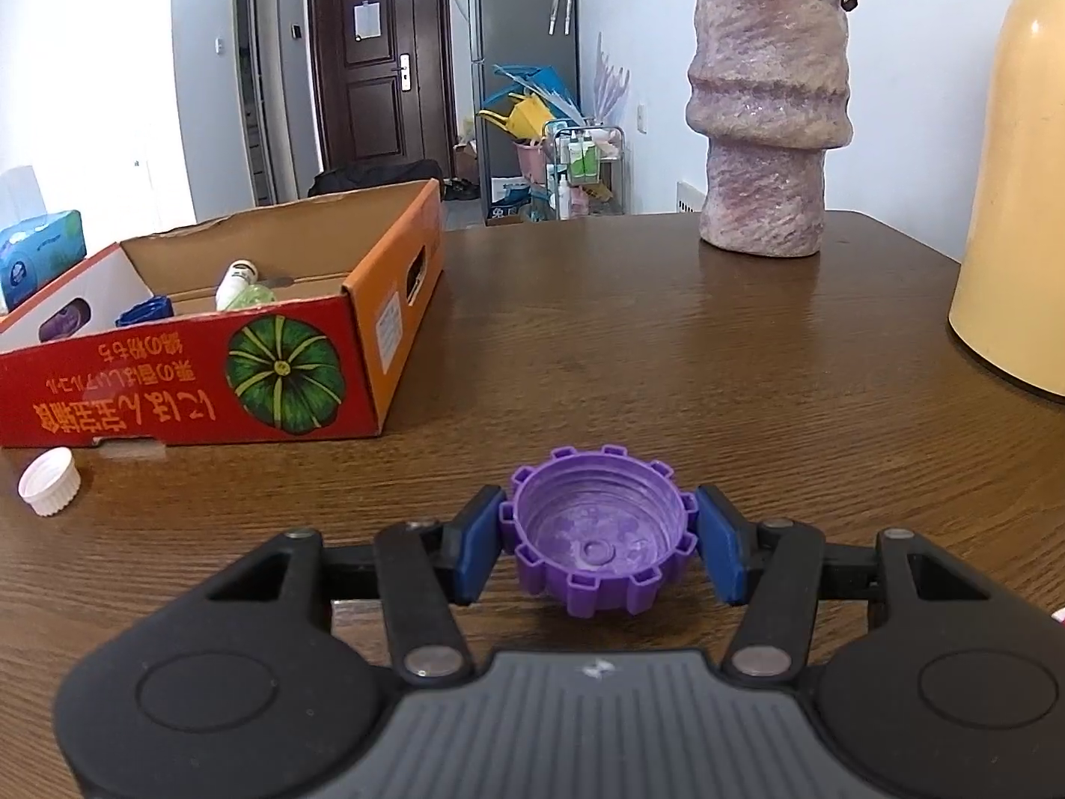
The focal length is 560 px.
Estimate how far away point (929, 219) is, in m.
0.56
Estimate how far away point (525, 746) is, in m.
0.04
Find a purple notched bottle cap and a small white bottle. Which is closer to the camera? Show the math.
Purple notched bottle cap: pixel (596, 526), depth ~ 13.5 cm
Small white bottle: pixel (243, 273), depth ~ 36.4 cm
Compare the depths: 13.5 < 36.4
Closer to the camera: purple notched bottle cap
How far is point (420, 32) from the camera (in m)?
3.70
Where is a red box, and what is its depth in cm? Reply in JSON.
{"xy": [313, 364], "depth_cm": 20.9}
